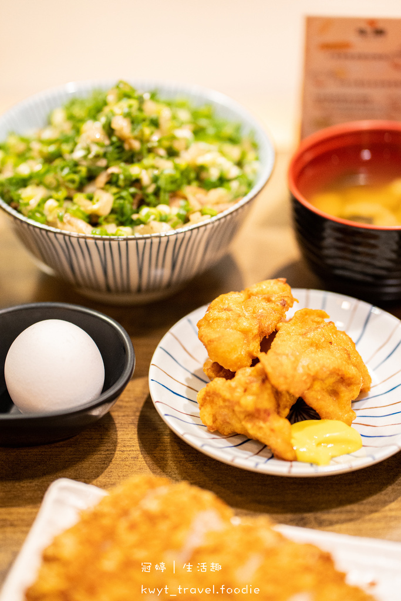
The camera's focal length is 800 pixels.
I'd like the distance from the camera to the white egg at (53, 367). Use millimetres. 385
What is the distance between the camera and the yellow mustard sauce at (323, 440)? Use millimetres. 381
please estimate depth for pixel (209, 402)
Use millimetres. 388
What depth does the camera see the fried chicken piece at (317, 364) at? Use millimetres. 387
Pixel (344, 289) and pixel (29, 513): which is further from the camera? pixel (344, 289)
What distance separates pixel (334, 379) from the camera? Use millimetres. 393
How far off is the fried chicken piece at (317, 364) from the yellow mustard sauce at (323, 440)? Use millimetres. 36
